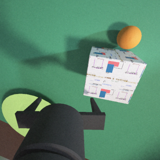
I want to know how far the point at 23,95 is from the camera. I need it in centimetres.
~30 centimetres.

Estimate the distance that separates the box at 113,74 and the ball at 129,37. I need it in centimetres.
~7 centimetres.

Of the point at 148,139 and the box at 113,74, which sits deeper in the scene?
The point at 148,139.

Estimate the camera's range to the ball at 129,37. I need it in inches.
~6 inches.

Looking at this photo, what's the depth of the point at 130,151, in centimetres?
~38 centimetres.

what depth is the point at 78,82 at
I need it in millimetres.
~266 millimetres.

